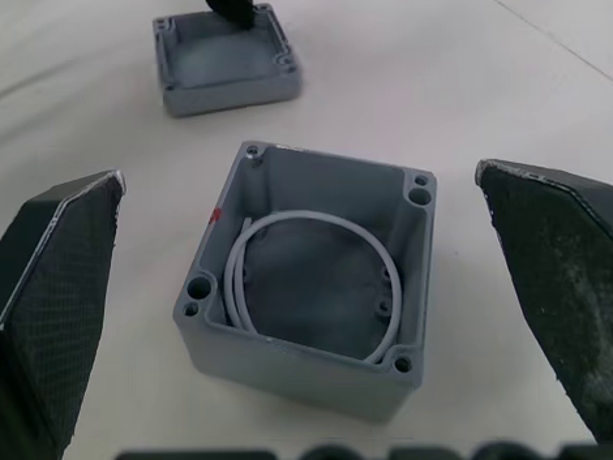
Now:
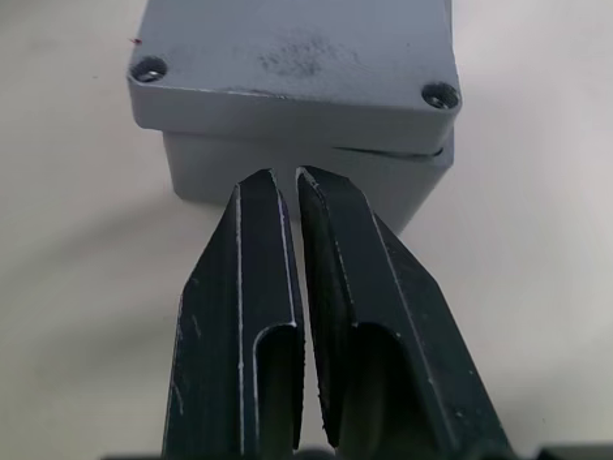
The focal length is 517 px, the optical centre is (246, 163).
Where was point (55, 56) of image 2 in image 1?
hidden
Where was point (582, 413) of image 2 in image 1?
out of view
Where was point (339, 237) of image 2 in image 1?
on the gripper
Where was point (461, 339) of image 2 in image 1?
on the gripper
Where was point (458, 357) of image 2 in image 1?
on the gripper
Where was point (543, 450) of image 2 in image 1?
on the gripper
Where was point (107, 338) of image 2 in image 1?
out of view
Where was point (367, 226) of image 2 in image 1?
on the gripper
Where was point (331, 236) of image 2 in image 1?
on the gripper
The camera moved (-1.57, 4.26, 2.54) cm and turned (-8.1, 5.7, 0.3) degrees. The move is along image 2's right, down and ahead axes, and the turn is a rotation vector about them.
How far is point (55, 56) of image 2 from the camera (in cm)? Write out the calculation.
In image 1: hidden, so can't triangulate
Depth ~ 18.5 cm
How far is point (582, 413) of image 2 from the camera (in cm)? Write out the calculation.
In image 1: out of view, so can't triangulate
Depth ~ 12.4 cm
